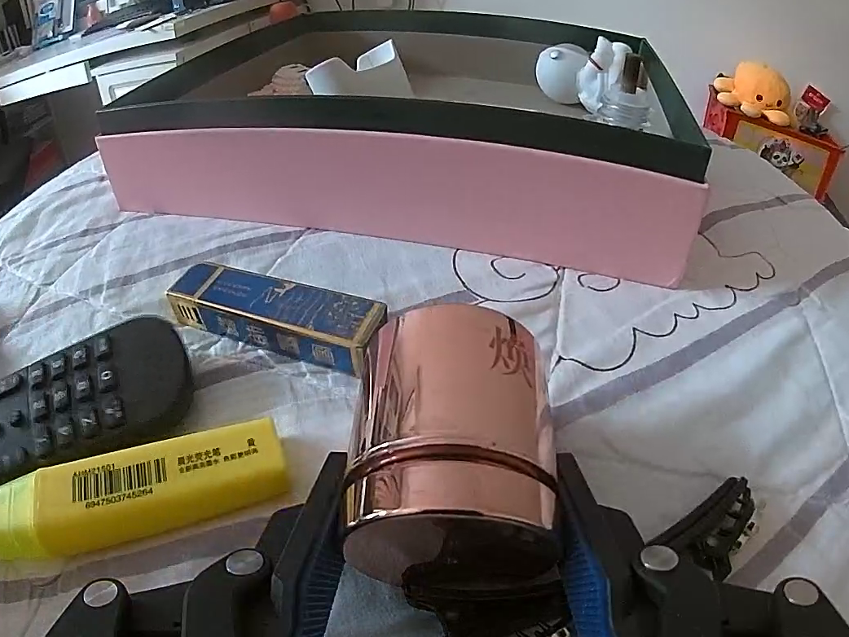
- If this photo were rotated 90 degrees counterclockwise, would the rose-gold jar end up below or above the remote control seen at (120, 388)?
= above
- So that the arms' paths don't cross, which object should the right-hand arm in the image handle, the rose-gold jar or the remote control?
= the rose-gold jar
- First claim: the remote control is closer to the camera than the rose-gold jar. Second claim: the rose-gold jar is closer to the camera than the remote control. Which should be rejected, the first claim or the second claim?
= the first claim
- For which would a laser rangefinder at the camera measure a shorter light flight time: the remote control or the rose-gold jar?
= the rose-gold jar
